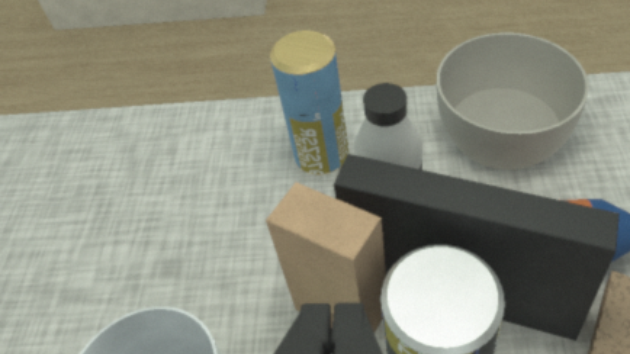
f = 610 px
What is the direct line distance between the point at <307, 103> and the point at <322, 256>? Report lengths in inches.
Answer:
6.2 inches
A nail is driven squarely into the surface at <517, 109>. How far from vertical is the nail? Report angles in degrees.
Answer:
0 deg
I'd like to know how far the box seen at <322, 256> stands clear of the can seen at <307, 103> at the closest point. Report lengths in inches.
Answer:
4.1 inches
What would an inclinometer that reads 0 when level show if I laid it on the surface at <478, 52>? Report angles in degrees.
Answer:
86 deg
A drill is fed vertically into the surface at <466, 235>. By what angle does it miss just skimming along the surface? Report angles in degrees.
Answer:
0 deg
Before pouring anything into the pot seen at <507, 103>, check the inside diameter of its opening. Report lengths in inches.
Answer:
5.1 inches
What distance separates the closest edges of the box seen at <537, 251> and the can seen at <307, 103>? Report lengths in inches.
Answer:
3.5 inches
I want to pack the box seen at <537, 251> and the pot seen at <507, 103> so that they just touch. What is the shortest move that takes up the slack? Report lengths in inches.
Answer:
4.1 inches
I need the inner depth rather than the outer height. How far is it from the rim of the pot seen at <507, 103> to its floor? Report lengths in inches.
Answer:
2.4 inches
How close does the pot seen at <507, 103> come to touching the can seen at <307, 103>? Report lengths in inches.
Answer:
3.4 inches
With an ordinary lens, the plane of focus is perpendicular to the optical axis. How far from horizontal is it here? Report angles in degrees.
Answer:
40 deg
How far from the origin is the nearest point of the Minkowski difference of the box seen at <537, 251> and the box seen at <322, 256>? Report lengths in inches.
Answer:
0.3 inches
